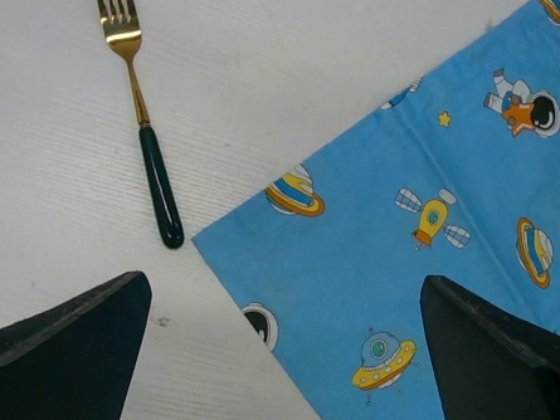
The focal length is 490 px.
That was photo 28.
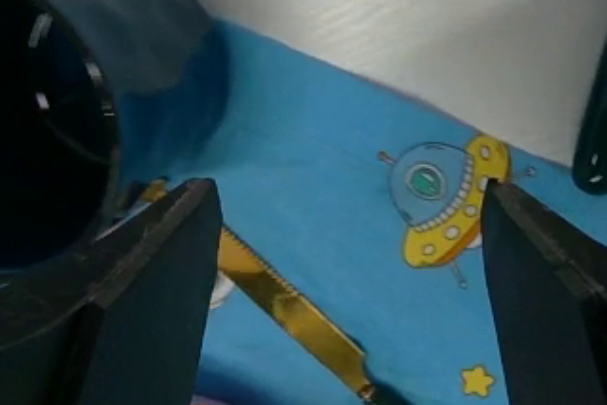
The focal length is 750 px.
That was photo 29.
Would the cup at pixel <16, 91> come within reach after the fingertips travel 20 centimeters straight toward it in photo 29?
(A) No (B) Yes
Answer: B
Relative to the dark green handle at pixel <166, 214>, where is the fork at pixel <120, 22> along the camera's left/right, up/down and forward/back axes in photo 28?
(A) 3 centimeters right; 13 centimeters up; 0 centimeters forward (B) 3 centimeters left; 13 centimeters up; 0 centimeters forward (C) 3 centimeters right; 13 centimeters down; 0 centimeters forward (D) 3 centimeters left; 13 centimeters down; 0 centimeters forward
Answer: B
